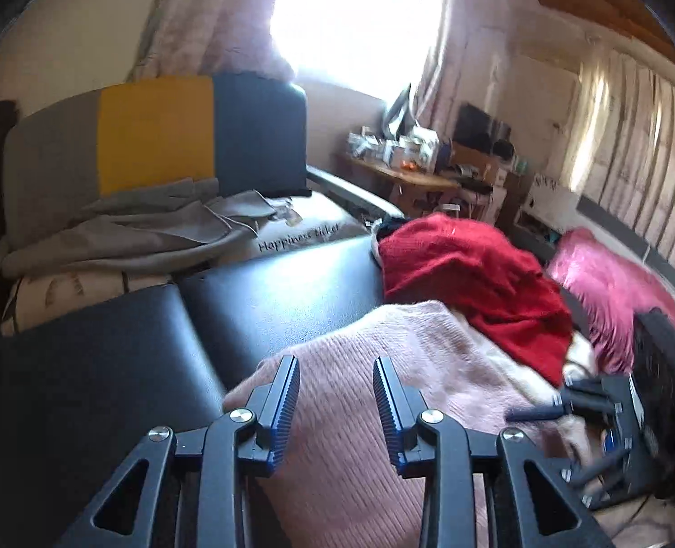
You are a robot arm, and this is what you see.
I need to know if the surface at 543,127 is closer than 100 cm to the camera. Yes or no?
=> No
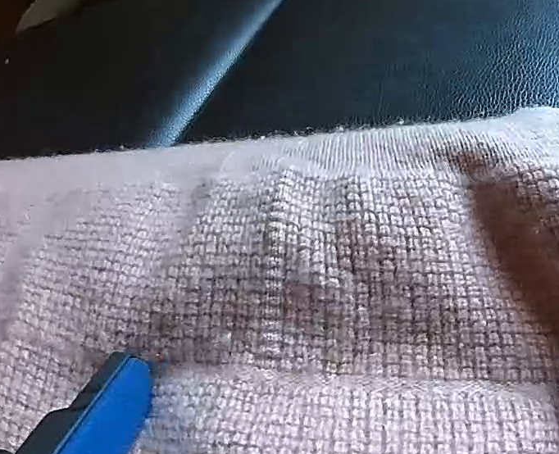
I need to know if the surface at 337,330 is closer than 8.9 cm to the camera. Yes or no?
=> No
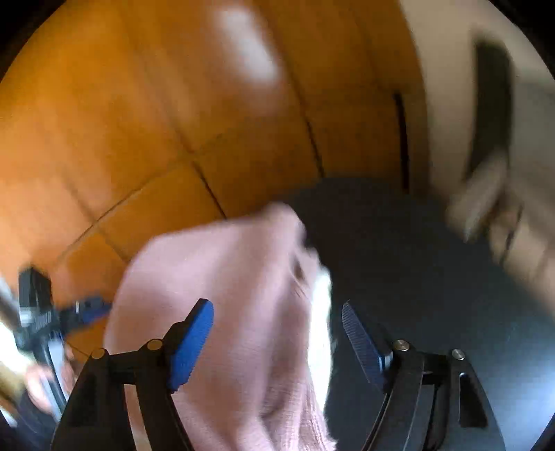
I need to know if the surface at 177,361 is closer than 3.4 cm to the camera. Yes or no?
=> No
